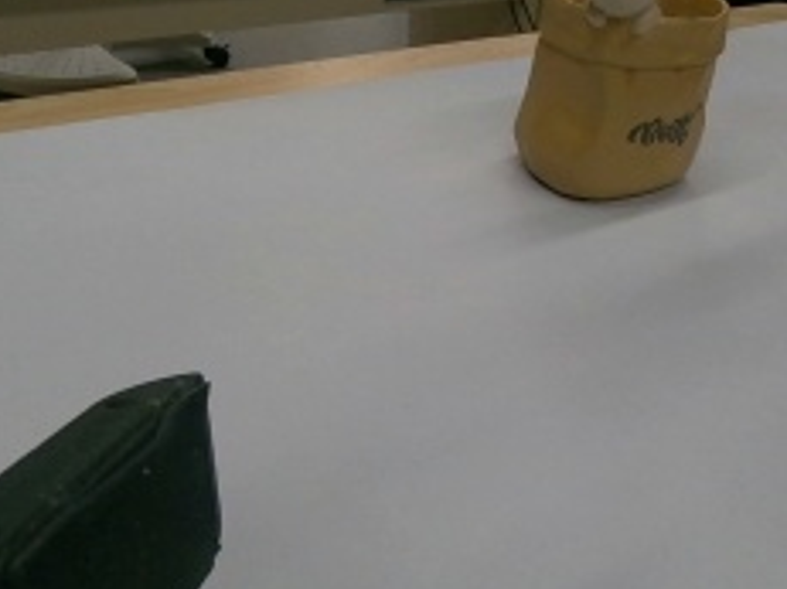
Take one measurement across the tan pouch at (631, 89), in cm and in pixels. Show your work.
True span ~ 7.6 cm
Edges: (532, 66), (704, 107)
Apparent span = sqrt((704 - 532)**2 + (107 - 66)**2) = 177 px
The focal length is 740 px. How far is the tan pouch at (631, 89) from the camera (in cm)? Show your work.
Distance from the camera = focal length * true span / apparent span = 740 * 7.6 / 177 = 31.8 cm
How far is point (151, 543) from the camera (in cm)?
7.5
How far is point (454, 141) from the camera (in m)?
0.368
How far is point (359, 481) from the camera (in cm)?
20.0
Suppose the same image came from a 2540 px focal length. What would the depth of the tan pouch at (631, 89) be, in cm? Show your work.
Distance from the camera = focal length * true span / apparent span = 2540 * 7.6 / 177 = 109.1 cm
